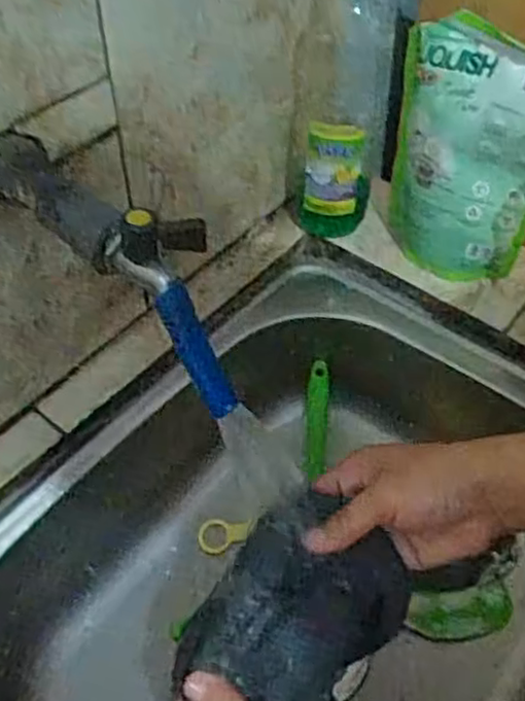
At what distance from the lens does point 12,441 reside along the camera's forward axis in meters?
0.507

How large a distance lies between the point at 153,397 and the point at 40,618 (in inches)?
7.40

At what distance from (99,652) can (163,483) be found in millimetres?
138

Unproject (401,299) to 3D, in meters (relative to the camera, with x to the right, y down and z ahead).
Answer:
(0.122, -0.045, 0.613)

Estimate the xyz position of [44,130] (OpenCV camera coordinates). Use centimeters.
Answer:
(-12.3, -12.4, 39.9)

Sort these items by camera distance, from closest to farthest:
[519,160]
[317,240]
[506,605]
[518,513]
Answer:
[518,513]
[519,160]
[506,605]
[317,240]

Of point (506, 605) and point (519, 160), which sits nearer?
point (519, 160)

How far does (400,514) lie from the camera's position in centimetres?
39.7

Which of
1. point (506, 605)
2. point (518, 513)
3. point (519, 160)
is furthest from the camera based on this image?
point (506, 605)

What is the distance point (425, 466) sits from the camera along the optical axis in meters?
0.398

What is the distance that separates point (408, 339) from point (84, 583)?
33.2cm

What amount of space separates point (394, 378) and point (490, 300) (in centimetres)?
10.6

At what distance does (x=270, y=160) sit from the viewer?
0.603 metres

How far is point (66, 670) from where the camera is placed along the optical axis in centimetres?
54.7

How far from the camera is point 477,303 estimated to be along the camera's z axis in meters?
0.597

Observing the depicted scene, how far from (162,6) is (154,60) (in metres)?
0.032

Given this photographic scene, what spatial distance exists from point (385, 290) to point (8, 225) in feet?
1.091

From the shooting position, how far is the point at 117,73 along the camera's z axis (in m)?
0.422

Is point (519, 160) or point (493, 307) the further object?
point (493, 307)

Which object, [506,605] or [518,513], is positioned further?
[506,605]

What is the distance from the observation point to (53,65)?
0.385 meters

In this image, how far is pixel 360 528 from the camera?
403 millimetres

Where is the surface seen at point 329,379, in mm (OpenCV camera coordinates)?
(62, 26, 647)
